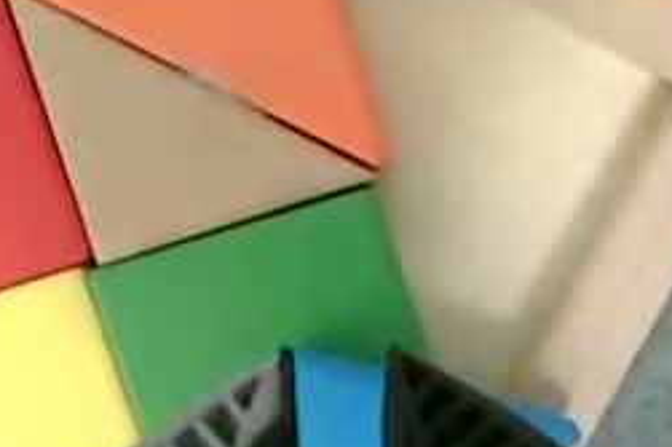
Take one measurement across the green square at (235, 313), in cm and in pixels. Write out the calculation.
Physical span: about 3.5 cm
Edges: (114, 352), (395, 263)
Span in the image = sqrt((395 - 114)^2 + (352 - 263)^2) = 295 px
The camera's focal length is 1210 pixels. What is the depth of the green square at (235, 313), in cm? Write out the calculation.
Distance from the camera = focal length * physical span / span in the image = 1210 * 3.5 / 295 = 14.4 cm
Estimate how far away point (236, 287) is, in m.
0.141
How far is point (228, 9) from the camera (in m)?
0.137
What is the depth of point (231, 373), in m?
0.143
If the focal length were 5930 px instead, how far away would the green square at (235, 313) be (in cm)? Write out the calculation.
Distance from the camera = focal length * physical span / span in the image = 5930 * 3.5 / 295 = 70.4 cm
